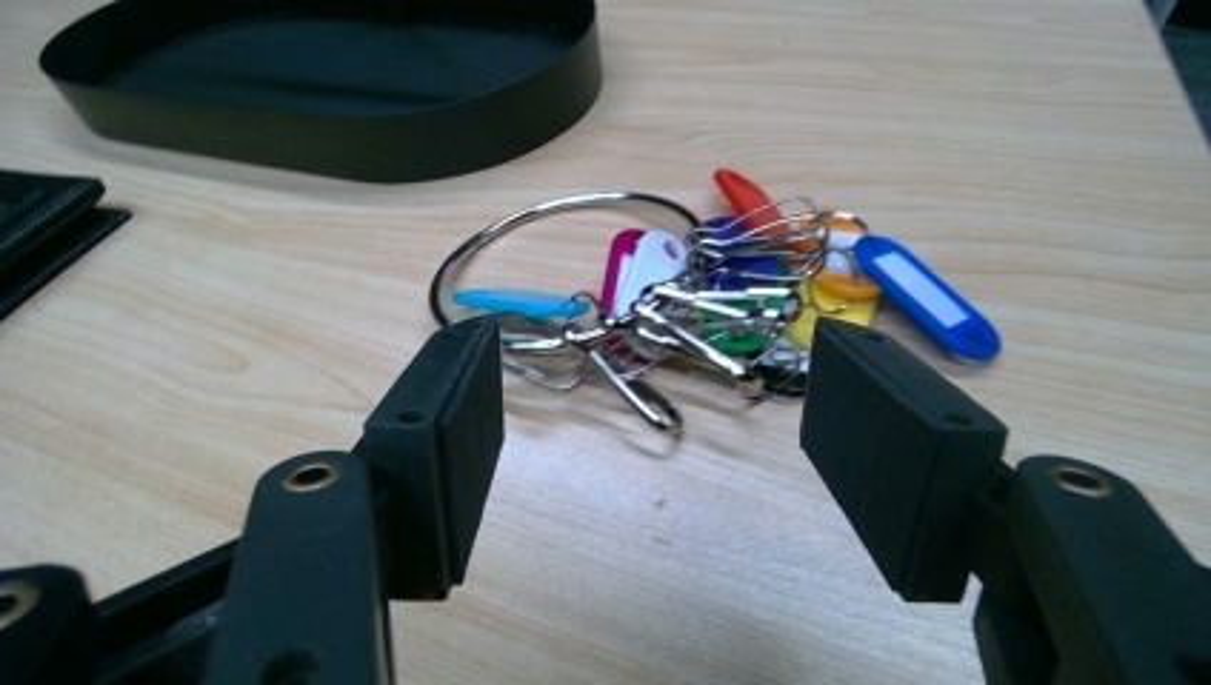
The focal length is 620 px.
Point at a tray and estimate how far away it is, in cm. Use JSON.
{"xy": [358, 138], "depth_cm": 23.5}
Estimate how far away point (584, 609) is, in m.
0.132
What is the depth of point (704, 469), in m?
0.152
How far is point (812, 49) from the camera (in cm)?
29.5
